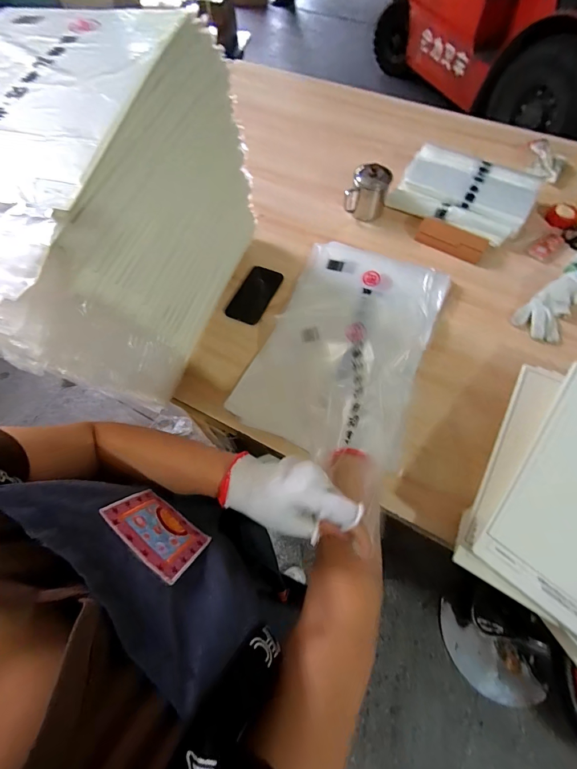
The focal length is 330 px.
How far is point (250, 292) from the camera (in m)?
0.74
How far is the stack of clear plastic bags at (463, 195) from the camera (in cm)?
81.5
